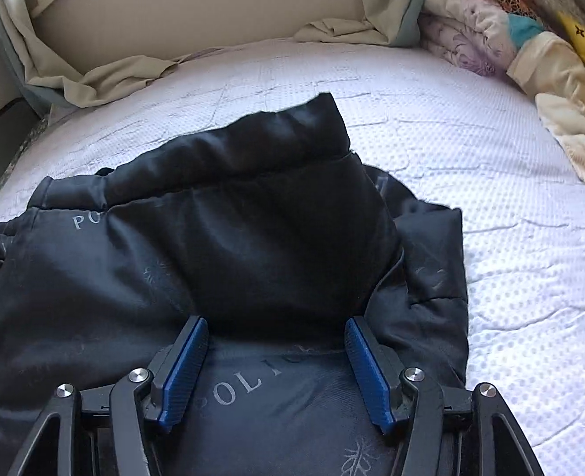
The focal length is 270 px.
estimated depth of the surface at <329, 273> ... 11.5 centimeters
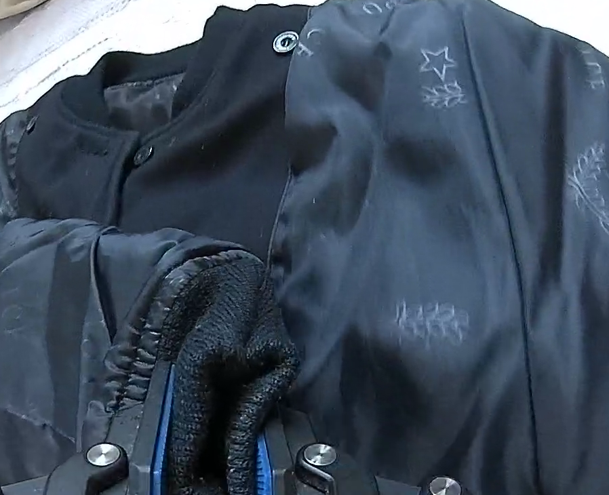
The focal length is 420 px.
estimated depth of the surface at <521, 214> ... 10.8 centimeters
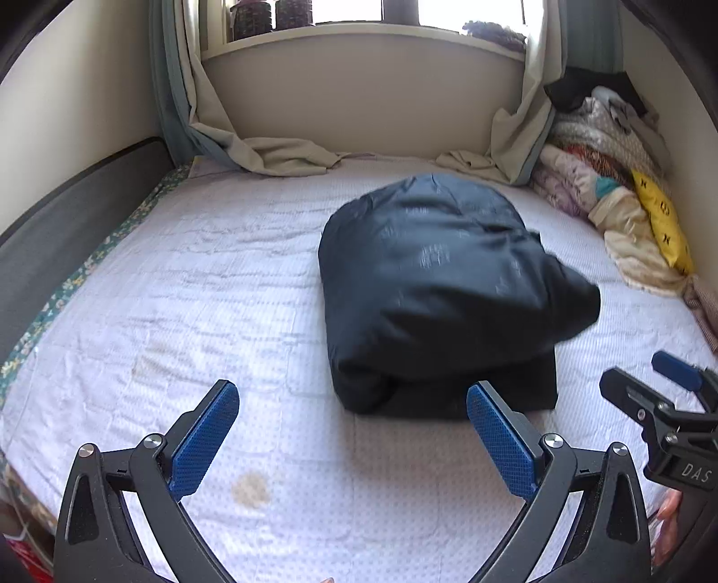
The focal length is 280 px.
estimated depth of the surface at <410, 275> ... 20.6 centimeters
